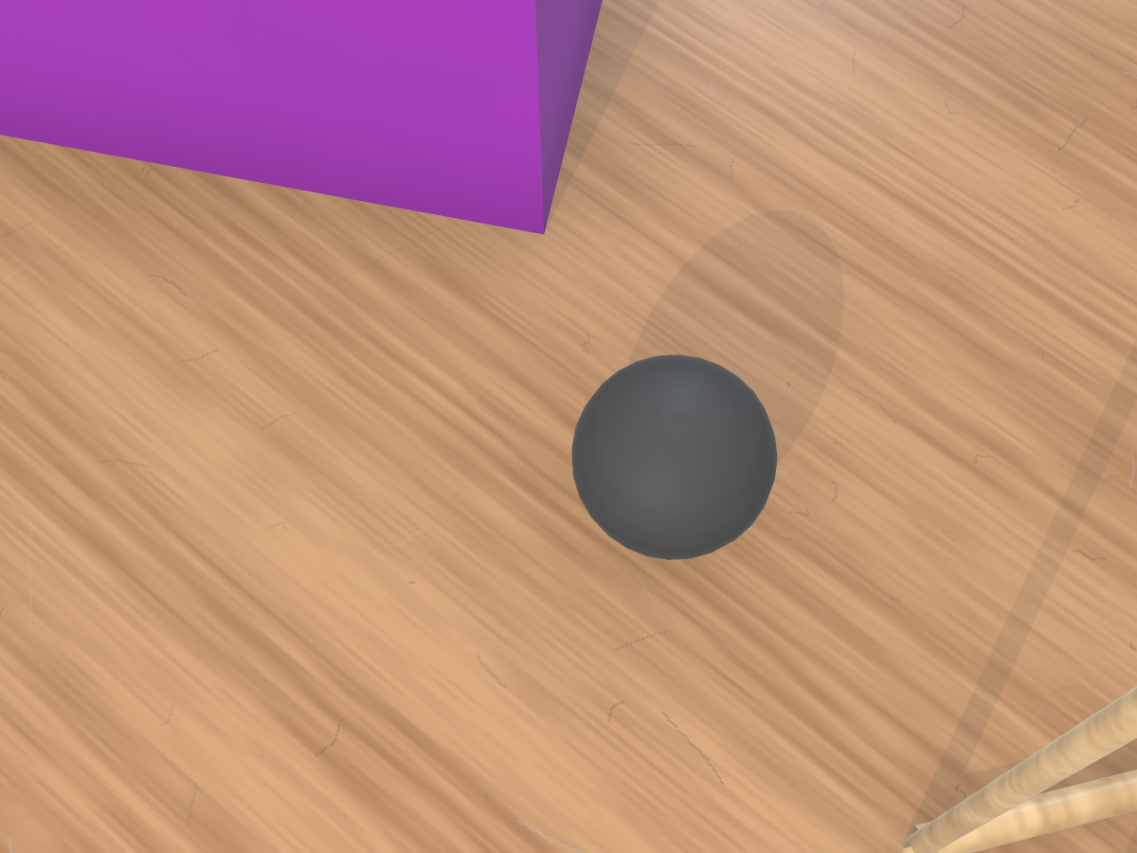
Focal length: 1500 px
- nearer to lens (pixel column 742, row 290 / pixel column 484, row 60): Pixel column 484, row 60.
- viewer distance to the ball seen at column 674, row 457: 27.2 cm.
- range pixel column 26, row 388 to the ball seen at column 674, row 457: 14.4 cm.
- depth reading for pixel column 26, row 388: 32.0 cm.
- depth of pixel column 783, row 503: 31.0 cm.
